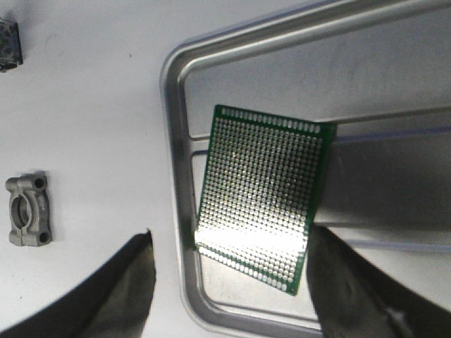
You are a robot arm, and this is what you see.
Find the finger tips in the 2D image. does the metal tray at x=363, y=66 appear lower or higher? Higher
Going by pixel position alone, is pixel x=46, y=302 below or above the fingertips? Below
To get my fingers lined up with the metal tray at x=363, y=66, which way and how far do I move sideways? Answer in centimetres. Right: 5.3cm
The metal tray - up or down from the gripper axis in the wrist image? Up
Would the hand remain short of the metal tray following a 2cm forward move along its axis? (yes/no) Yes
